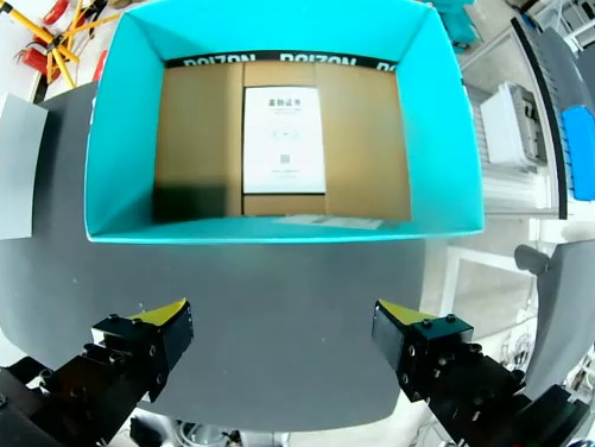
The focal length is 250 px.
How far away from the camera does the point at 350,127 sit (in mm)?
350

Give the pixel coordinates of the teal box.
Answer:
[273,227]

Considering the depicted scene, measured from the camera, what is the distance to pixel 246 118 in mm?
341

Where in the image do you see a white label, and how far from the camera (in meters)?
[284, 138], 0.346 meters

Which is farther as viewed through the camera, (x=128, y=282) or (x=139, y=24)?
(x=128, y=282)

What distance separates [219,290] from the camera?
0.347 meters

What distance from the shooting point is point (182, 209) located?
33.8 centimetres

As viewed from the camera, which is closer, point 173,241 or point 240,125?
point 173,241

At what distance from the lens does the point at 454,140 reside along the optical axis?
244 mm

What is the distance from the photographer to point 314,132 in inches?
13.70

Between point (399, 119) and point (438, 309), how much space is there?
70.1 cm

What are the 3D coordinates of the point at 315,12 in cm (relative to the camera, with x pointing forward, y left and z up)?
(23.1, -2.6, 26.2)

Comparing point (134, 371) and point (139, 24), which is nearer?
point (134, 371)

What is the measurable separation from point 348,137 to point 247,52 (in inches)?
7.88

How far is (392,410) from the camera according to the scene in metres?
0.380

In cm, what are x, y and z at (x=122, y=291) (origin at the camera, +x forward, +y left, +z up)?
(33.7, 29.2, -11.8)

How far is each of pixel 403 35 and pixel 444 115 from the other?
135mm

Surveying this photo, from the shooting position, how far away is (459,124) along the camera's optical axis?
231mm

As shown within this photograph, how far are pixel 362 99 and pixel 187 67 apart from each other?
29.1 cm
